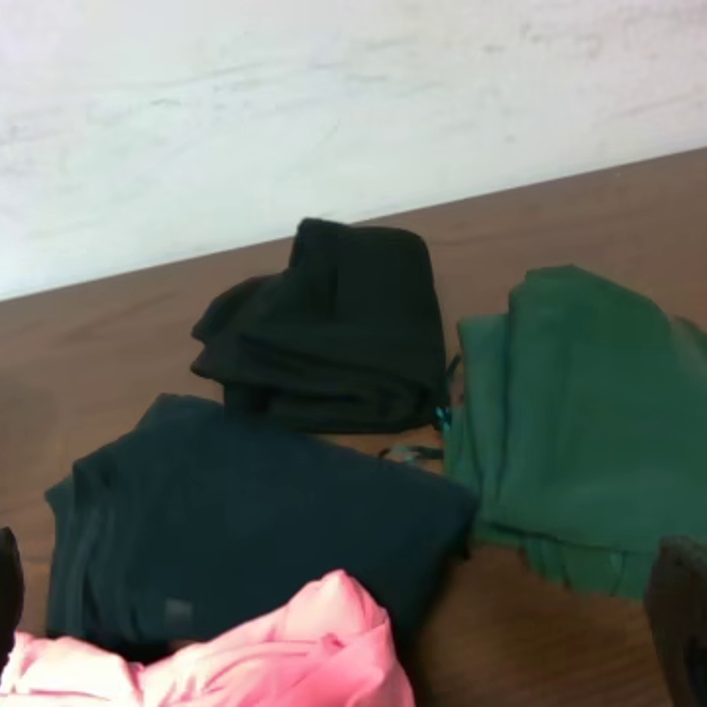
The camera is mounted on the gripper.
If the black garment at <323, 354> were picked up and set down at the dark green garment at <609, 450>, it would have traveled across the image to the right.
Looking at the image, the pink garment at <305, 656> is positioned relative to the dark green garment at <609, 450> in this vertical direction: down.
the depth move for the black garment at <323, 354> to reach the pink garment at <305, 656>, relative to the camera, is closer
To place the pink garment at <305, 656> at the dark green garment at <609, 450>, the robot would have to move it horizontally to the right in the image.
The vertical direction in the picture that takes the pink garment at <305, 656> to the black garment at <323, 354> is up.
